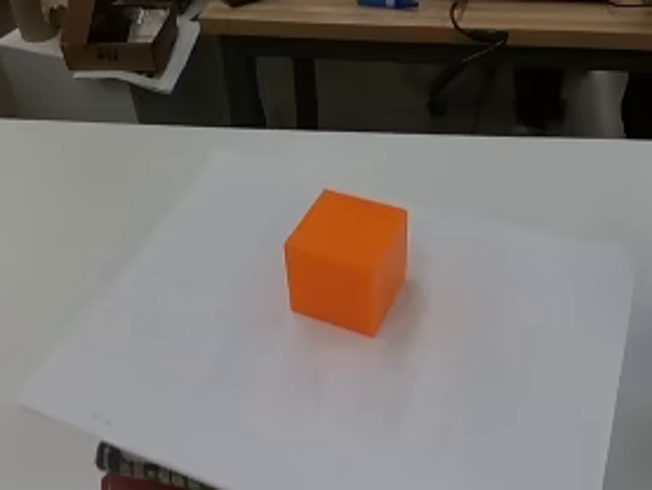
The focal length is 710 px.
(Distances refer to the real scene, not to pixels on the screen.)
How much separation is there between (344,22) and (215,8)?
245 mm

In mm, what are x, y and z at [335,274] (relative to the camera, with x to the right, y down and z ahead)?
(5, 15, 358)

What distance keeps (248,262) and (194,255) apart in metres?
0.034

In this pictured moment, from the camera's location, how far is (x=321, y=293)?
0.371 meters

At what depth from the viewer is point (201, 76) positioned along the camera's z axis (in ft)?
5.865

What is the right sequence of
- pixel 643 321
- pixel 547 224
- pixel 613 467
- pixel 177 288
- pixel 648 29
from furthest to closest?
pixel 648 29, pixel 547 224, pixel 643 321, pixel 613 467, pixel 177 288

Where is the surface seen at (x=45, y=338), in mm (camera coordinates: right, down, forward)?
(-220, 73, 566)

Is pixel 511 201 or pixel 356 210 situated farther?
pixel 511 201

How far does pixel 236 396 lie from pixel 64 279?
319 mm

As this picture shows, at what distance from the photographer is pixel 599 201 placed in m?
0.650

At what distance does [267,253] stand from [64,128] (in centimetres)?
46.0

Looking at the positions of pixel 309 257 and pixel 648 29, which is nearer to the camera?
pixel 309 257

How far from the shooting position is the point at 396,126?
7.716ft

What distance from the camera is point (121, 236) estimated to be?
64.9 cm

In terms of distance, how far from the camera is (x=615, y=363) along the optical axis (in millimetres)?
357

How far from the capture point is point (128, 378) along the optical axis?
0.365m

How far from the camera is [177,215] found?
17.78 inches

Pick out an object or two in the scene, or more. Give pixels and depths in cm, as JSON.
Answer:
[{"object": "wooden desk", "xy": [330, 12], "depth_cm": 124.7}, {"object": "orange cube", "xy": [344, 260], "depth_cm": 35.1}]
